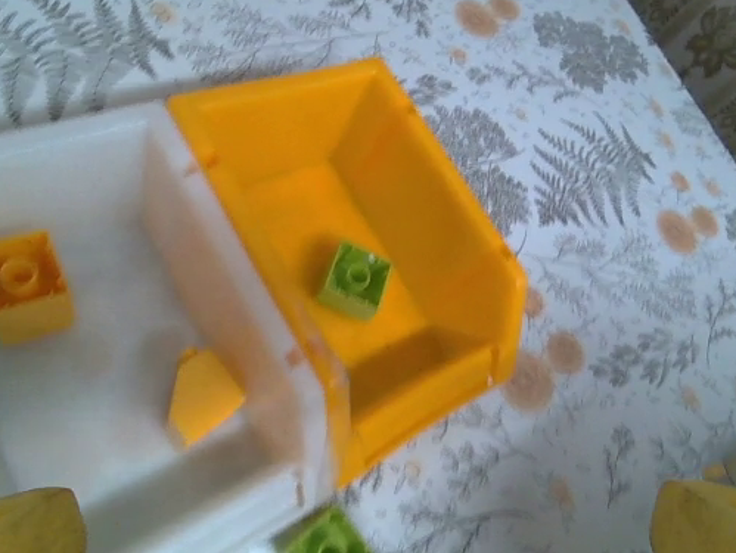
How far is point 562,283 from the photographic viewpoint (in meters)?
0.396

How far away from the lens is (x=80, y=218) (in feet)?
0.868

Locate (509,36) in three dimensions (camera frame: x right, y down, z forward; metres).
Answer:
(0.118, -0.201, 0.490)

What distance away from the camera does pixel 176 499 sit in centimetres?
24.8

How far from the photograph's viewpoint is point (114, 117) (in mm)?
231

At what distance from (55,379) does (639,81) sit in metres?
0.534

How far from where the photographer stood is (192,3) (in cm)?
37.4

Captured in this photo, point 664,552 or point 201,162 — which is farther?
point 201,162

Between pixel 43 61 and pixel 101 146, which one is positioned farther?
pixel 43 61

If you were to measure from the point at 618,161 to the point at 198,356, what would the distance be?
38.3 cm

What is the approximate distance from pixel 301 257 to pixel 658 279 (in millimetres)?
281

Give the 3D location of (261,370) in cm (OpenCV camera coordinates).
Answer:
(-4.4, 3.9, 23.3)

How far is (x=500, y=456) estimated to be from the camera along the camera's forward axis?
0.323 m

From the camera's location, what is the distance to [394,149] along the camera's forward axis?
0.315m

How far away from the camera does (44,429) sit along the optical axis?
24.0 cm

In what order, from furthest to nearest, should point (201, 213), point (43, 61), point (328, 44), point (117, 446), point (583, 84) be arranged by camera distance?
1. point (583, 84)
2. point (328, 44)
3. point (43, 61)
4. point (117, 446)
5. point (201, 213)

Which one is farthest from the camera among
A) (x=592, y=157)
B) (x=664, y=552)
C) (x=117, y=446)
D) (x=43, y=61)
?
(x=592, y=157)

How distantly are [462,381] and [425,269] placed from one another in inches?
2.85

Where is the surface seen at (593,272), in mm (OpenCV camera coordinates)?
(161, -3, 413)

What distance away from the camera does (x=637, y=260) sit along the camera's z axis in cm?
43.6

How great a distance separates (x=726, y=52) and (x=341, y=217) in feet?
1.591

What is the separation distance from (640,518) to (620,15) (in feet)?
1.548

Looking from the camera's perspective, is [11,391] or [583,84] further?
[583,84]
